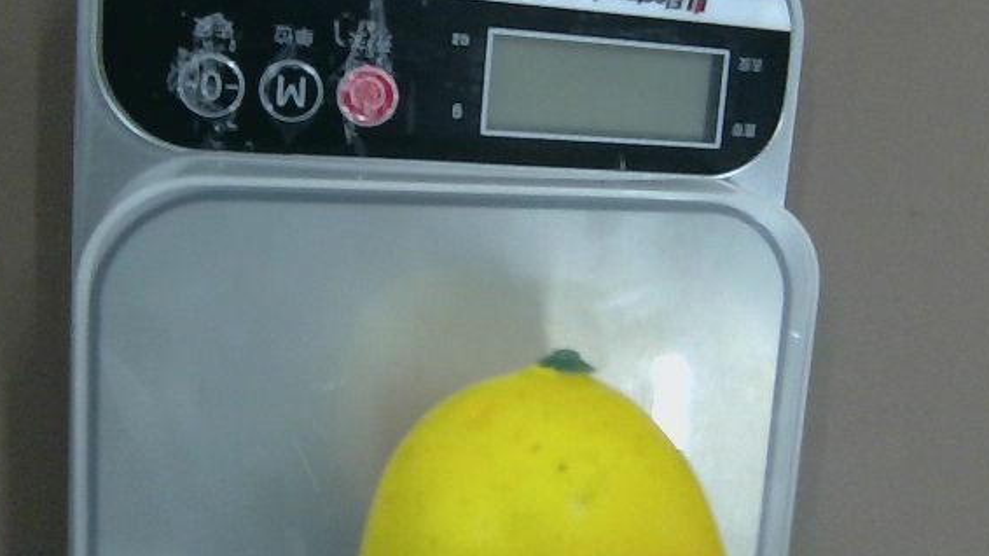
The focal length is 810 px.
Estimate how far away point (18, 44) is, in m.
0.163
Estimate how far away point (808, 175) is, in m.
0.212
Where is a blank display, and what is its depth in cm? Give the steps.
Pixel: (608, 88)
Edge pixels: (599, 142), (609, 39)
Apparent size = sqrt((609 - 599)^2 + (142 - 39)^2) = 103 px
Actual size ≈ 2.3 cm
Depth = focal length * actual size / apparent size = 810 * 2.3 / 103 = 18.1 cm
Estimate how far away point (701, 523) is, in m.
0.151
